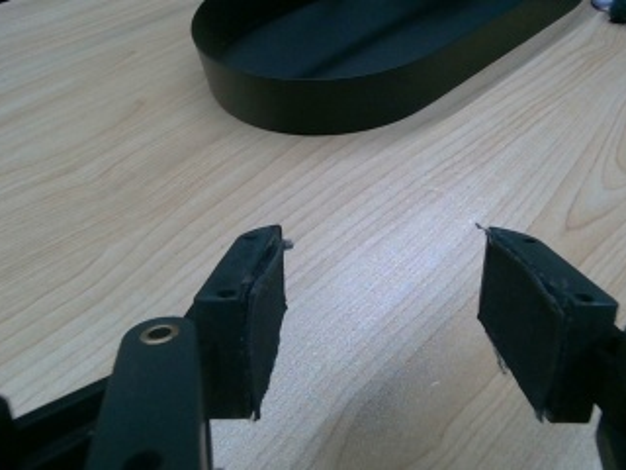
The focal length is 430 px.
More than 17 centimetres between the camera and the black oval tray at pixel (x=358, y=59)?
yes
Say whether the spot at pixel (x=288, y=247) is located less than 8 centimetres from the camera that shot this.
no
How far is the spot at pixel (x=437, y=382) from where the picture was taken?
It's about 13.1 centimetres away.
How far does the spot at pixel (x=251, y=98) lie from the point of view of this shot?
It's 21.2 centimetres away.
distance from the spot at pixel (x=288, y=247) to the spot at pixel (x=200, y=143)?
Best guess: 9.1 centimetres.
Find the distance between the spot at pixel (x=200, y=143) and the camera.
22.1 centimetres, roughly.
